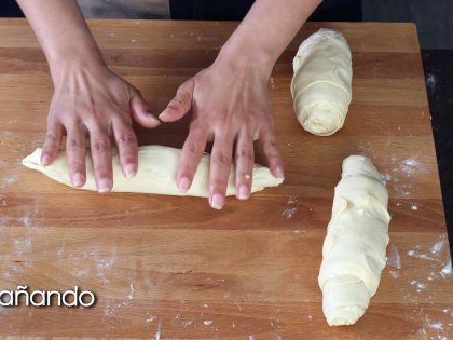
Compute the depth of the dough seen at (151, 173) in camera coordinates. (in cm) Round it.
149 cm
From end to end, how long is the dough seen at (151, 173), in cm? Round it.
33 cm
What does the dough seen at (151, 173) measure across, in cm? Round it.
6 cm
